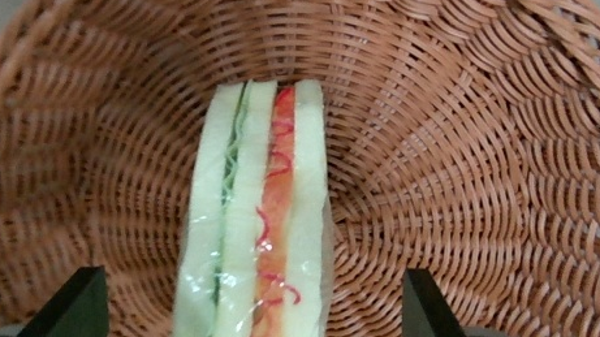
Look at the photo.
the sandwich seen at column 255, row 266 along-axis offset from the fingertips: 1.0 cm
